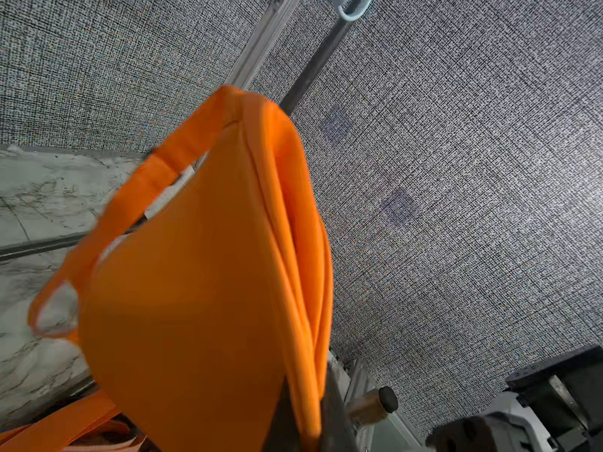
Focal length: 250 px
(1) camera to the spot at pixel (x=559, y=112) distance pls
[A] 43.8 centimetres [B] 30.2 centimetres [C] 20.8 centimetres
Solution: A
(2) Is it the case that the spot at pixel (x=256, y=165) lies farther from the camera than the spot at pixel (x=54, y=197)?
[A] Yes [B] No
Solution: B
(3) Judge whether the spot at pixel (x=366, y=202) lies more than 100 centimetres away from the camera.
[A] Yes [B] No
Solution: B
